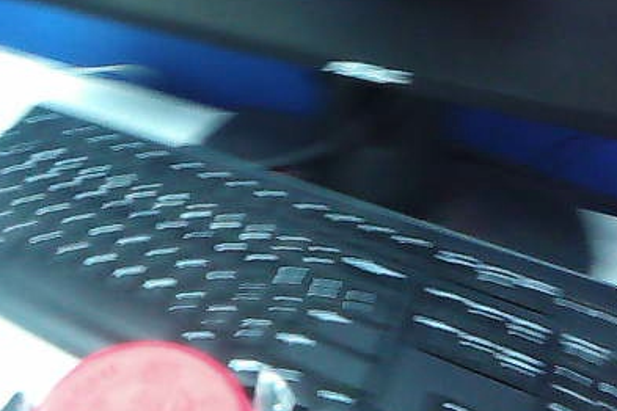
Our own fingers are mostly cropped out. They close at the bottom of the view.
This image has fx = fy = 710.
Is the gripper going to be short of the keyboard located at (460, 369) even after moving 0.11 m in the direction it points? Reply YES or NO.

YES

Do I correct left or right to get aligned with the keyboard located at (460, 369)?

right

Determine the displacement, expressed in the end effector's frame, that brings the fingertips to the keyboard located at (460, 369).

0.123 m right, then 0.191 m down, then 0.167 m forward

